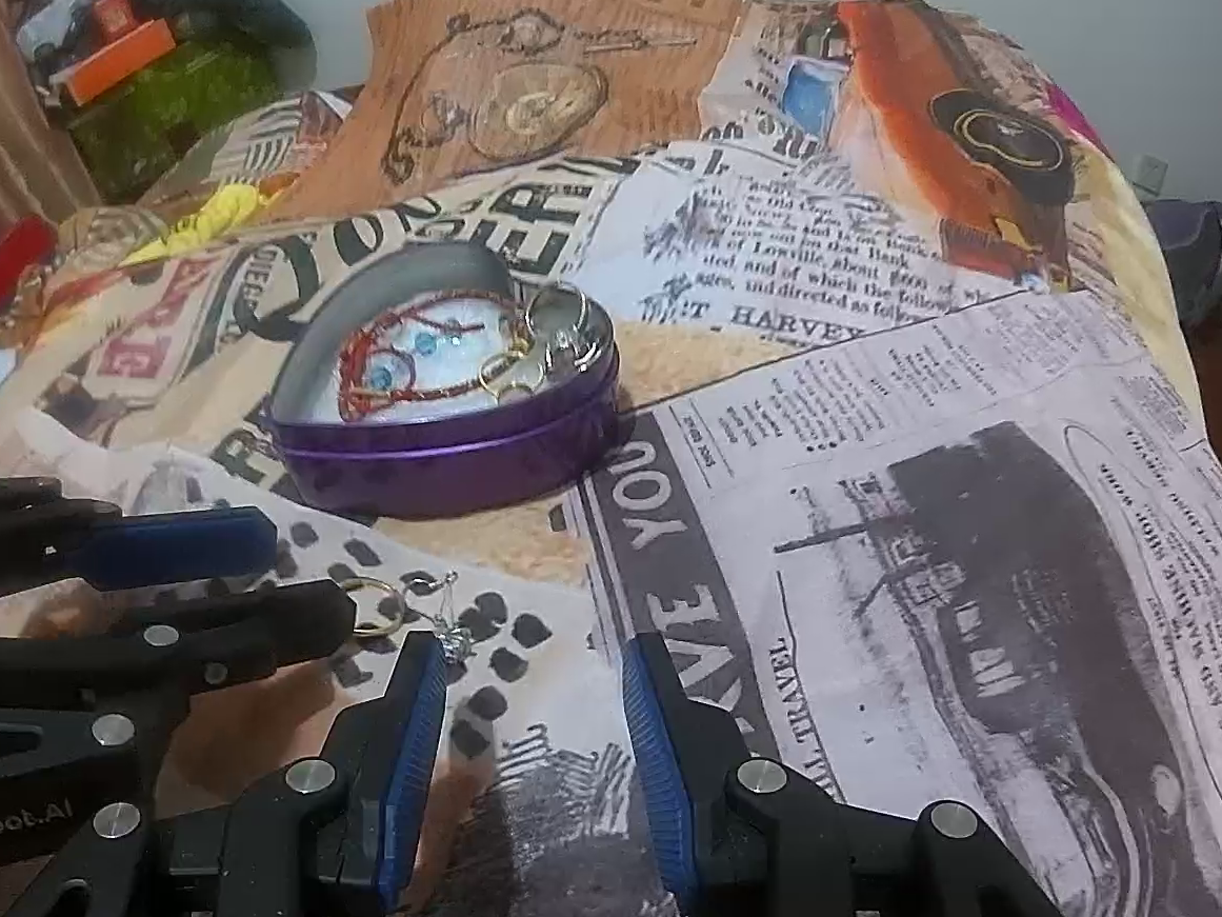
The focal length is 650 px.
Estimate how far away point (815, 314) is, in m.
0.21
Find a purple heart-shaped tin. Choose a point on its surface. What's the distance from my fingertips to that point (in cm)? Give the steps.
Where the fingertips would meet: pixel (529, 673), depth: about 12.9 cm
Purple heart-shaped tin: pixel (442, 462), depth: about 16.9 cm
Ahead = object depth - fingertip depth = 16.9 - 12.9 = 4.0 cm
Right of the fingertips: about -2.2 cm
Down from the fingertips: about -4.5 cm
Distance = sqrt(ahead^2 + right^2 + down^2) = sqrt(4.0^2 + (-2.2)^2 + (-4.5)^2) = 6.4 cm
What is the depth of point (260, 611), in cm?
12.6
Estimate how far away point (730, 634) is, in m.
0.14
